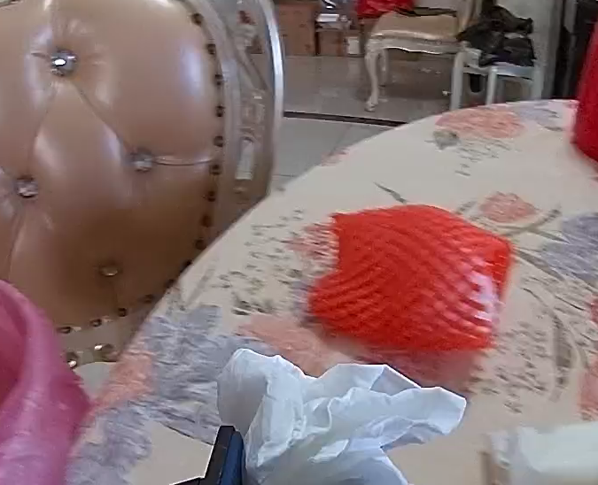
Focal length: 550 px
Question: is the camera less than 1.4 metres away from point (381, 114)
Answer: no

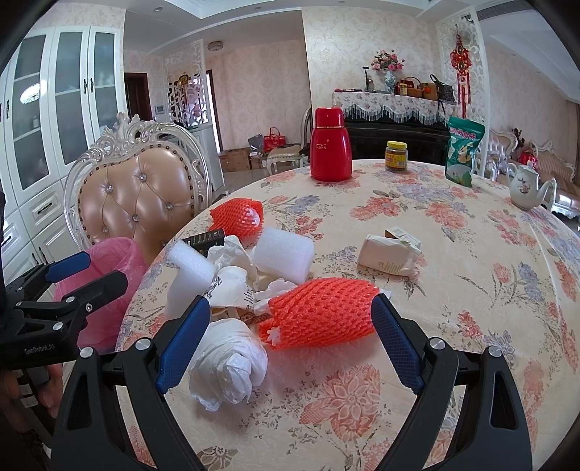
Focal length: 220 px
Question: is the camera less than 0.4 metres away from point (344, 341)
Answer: yes

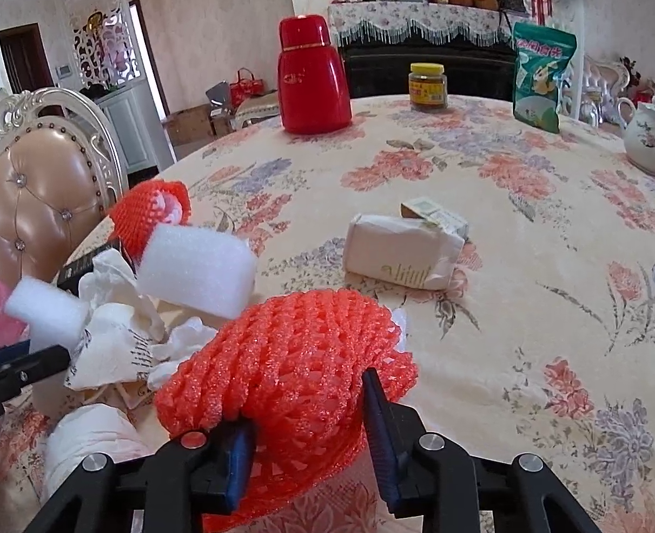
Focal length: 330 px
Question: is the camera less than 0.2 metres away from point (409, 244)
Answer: no

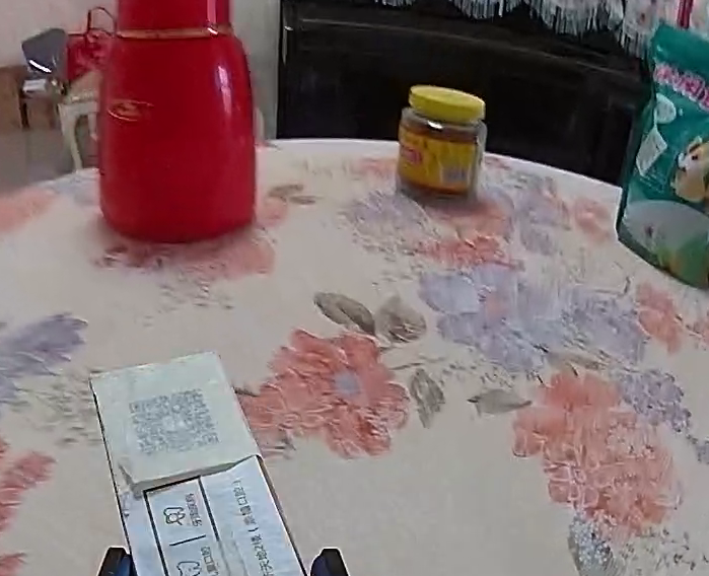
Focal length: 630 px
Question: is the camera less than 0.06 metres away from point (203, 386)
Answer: no

